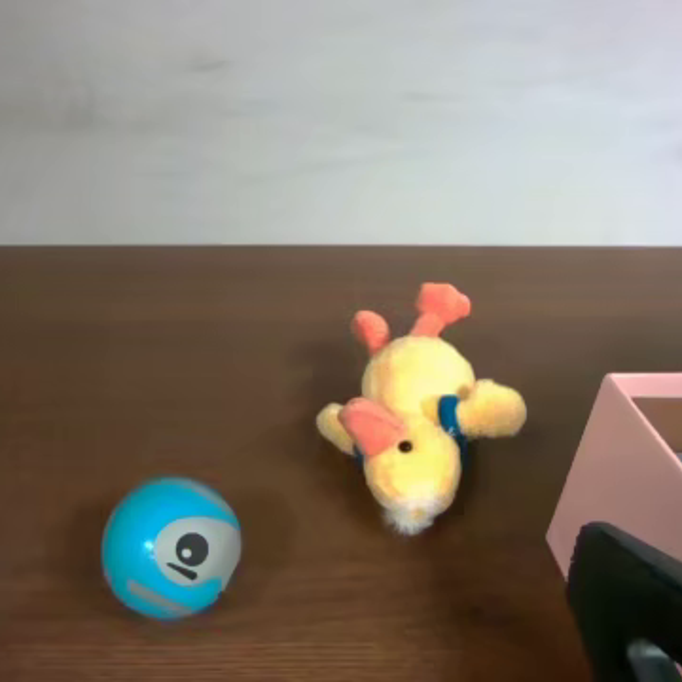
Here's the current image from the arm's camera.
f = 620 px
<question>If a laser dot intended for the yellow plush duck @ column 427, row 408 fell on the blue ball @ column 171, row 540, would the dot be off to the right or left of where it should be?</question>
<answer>Left</answer>
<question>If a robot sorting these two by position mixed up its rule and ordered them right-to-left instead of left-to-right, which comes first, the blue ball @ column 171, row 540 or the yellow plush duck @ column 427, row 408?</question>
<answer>The yellow plush duck</answer>
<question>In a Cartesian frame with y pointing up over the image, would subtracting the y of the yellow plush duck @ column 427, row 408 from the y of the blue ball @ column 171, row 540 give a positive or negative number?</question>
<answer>Negative</answer>
